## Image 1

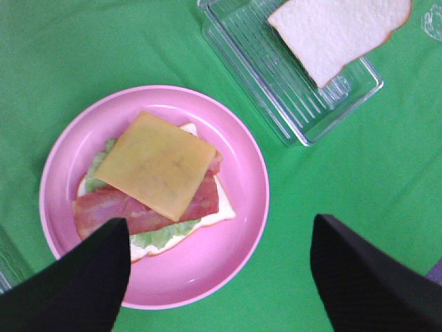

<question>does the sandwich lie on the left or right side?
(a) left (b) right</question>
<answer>(a) left</answer>
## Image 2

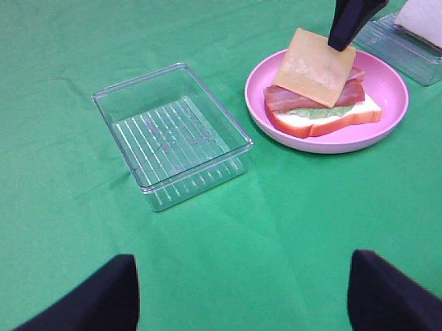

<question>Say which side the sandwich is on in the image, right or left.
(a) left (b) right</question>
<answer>(b) right</answer>
